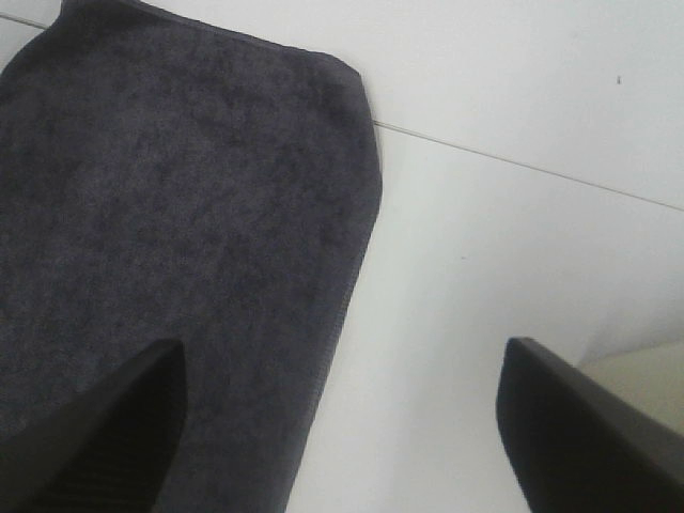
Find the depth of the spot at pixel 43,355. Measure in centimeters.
approximately 37.0 cm
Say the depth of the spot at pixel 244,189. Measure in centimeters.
approximately 39.5 cm
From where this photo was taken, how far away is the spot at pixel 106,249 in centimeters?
approximately 38.5 cm
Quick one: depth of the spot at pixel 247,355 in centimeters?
approximately 37.1 cm
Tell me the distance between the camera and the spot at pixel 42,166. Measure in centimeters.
approximately 39.6 cm
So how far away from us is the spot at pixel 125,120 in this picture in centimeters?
approximately 40.4 cm
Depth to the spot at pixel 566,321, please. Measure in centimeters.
approximately 37.7 cm
